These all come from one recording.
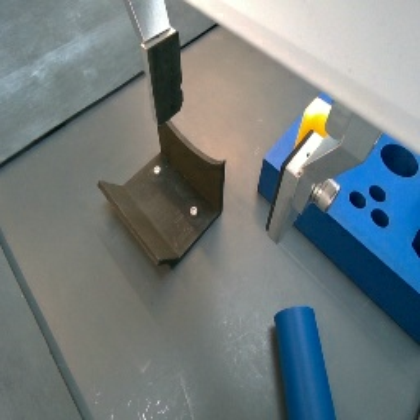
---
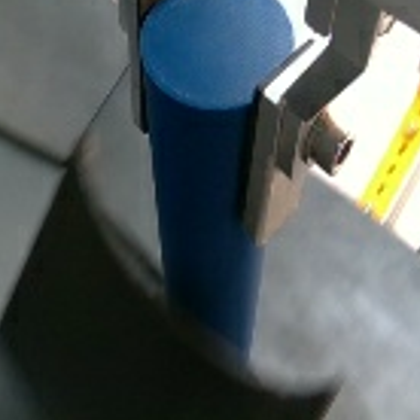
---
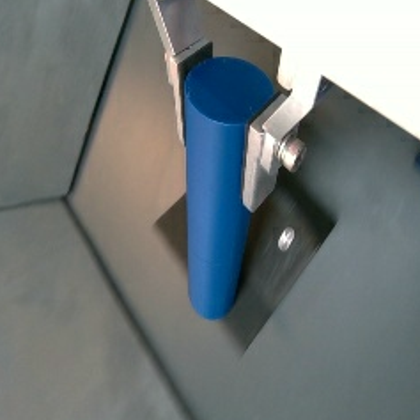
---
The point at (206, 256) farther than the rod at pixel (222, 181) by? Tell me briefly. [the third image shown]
The point at (206, 256) is 4.2 cm farther back.
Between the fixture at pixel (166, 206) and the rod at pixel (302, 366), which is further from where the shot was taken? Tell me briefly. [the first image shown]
The fixture lies farther out.
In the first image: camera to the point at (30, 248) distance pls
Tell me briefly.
Roughly 32.1 cm from the viewpoint.
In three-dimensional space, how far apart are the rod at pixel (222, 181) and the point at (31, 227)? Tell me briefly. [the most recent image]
Estimated: 35.8 cm.
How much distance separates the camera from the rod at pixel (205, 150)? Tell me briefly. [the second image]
About 12.3 cm.
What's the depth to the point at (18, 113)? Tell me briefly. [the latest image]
It's about 33.8 cm away.
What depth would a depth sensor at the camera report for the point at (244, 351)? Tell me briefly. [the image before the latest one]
Estimated at 19.8 cm.
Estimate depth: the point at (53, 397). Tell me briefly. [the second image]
Roughly 17.1 cm from the viewpoint.
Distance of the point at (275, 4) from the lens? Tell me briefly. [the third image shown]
I'd estimate 7.3 cm.
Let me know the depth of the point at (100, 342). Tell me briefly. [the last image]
The depth is 32.9 cm.
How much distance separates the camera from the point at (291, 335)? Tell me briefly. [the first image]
Depth: 23.8 cm.
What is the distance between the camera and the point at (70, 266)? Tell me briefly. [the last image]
Roughly 36.2 cm.
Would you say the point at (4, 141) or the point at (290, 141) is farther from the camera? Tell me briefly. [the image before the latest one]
The point at (4, 141) is more distant.
